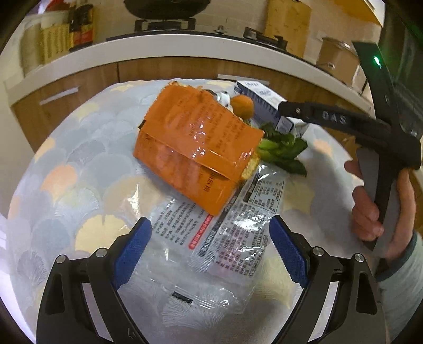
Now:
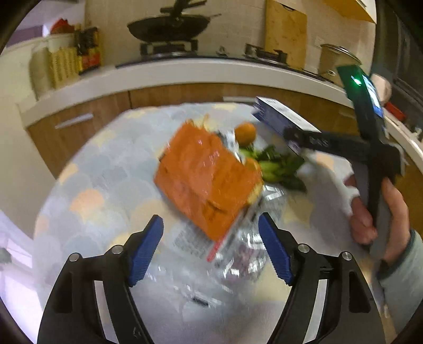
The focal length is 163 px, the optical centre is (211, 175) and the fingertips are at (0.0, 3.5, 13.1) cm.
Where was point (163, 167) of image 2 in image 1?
[144, 134]
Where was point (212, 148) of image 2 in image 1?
[204, 105]
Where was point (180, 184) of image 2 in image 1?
[166, 150]
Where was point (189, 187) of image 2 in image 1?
[177, 152]
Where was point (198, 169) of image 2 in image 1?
[187, 130]
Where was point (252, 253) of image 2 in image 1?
[246, 238]
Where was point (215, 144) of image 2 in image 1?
[207, 101]
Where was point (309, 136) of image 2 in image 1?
[322, 110]
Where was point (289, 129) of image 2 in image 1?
[287, 104]
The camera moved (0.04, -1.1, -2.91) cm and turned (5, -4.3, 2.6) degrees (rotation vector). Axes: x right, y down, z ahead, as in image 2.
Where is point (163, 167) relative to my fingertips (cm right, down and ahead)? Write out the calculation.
Same point in image 1: (144, 134)
Lens distortion: too large to triangulate
Depth by eye ~ 17.3 cm
Right of the camera = (x - centre x) * depth / focal length = (163 - 211) * 17.3 / 163 = -5.1 cm
Down from the camera = (y - centre y) * depth / focal length = (167 - 175) * 17.3 / 163 = -0.8 cm
Offset = (right, down, depth) - fingertips = (-5.1, -0.8, 17.3) - (0.0, 3.5, 13.1) = (-5.1, -4.3, 4.2) cm
Is that point where the fingertips would close? no
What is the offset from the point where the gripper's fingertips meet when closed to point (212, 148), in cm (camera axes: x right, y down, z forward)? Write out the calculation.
Same point in image 1: (204, 105)
Lens distortion: too large to triangulate
Depth by eye ~ 15.0 cm
Right of the camera = (x - centre x) * depth / focal length = (212 - 211) * 15.0 / 163 = 0.1 cm
Down from the camera = (y - centre y) * depth / focal length = (148 - 175) * 15.0 / 163 = -2.5 cm
Offset = (right, down, depth) - fingertips = (0.1, -2.5, 15.0) - (0.0, 3.5, 13.1) = (0.1, -6.0, 1.9) cm
Is that point where the fingertips would close? no
